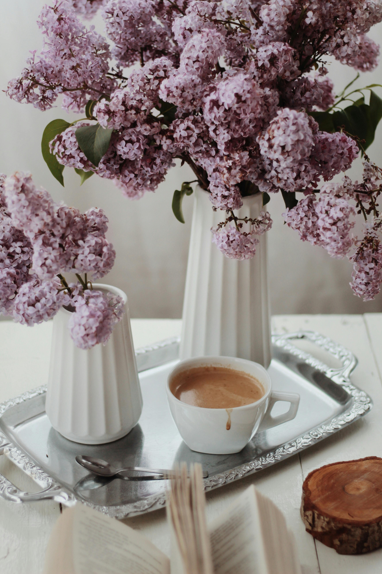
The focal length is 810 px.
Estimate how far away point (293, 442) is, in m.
0.75
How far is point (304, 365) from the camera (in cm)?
89.3
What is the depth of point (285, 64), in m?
0.66
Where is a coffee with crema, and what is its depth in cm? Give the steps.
Location: (216, 388)
Edge pixels: (170, 386), (264, 391)
Apparent span = √((264 - 170)² + (391 - 386)²) = 94 px
True span ≈ 8.9 cm
Depth = focal length · true span / apparent span = 810 · 8.9 / 94 = 76.7 cm
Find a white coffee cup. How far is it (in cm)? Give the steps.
Location: (217, 419)
Edge pixels: (173, 417), (299, 400)
Apparent span = √((299 - 173)² + (417 - 400)²) = 127 px
True span ≈ 11.3 cm
Depth = focal length · true span / apparent span = 810 · 11.3 / 127 = 72.1 cm
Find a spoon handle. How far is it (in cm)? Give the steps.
Location: (154, 471)
Edge pixels: (119, 469), (207, 474)
Apparent span = √((207 - 119)² + (474 - 469)²) = 88 px
True span ≈ 7.7 cm
Depth = focal length · true span / apparent span = 810 · 7.7 / 88 = 70.9 cm
